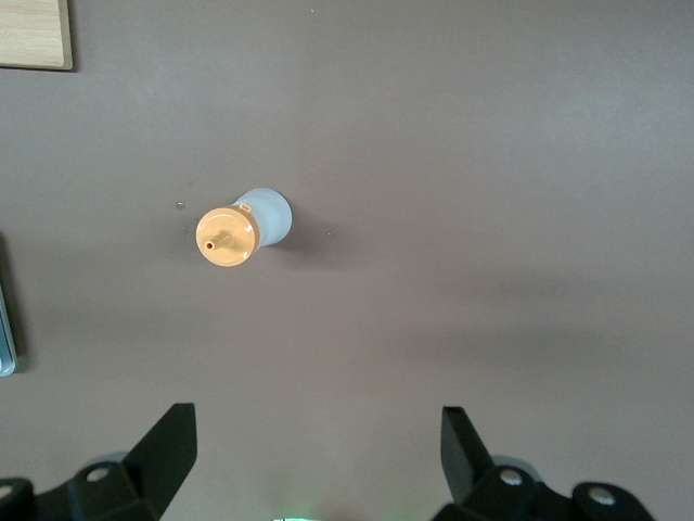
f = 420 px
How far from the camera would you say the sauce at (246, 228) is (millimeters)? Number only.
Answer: 367
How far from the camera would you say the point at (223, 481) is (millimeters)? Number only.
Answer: 615
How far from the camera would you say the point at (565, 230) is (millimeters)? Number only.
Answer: 523
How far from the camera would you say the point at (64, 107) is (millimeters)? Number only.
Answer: 500
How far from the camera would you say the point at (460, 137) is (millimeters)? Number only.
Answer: 500
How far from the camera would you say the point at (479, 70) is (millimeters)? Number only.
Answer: 483
